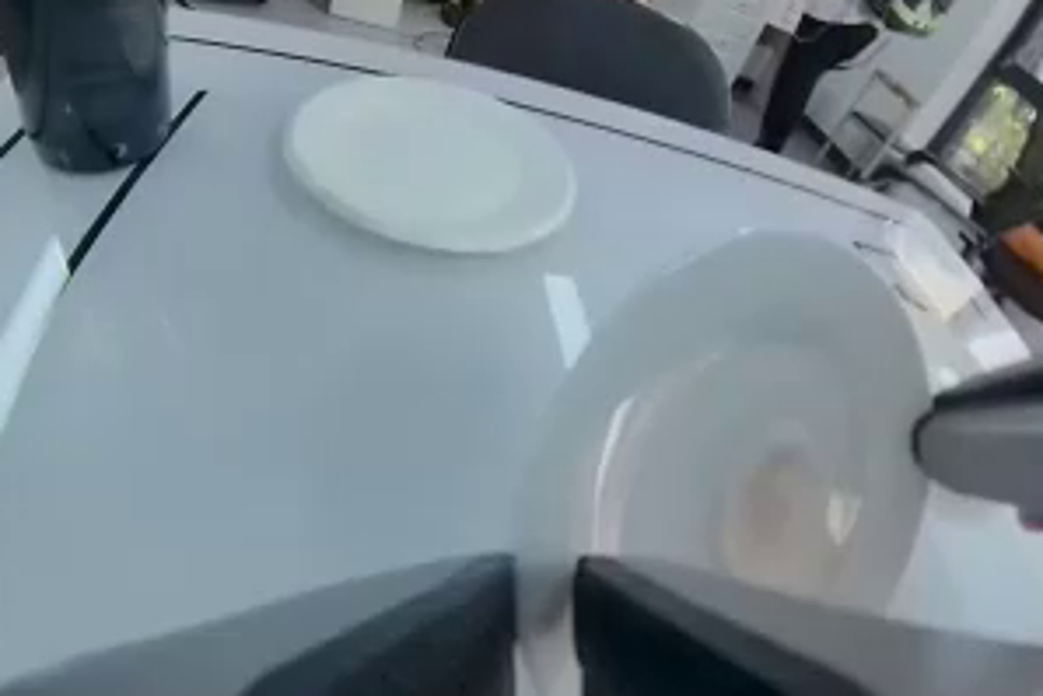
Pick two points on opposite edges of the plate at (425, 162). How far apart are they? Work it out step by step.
Actual span ≈ 15.0 cm
Opposite edges: (288, 128), (573, 200)
Apparent span = √((573 − 288)² + (200 − 128)²) = 294 px
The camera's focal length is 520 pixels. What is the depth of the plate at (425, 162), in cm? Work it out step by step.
Distance from the camera = focal length × actual span ÷ apparent span = 520 × 15.0 ÷ 294 = 26.5 cm
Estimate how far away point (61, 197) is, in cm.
18.0
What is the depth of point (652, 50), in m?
0.723
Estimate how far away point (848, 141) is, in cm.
273.9
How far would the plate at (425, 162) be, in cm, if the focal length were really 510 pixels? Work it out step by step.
Distance from the camera = focal length × actual span ÷ apparent span = 510 × 15.0 ÷ 294 = 26.0 cm
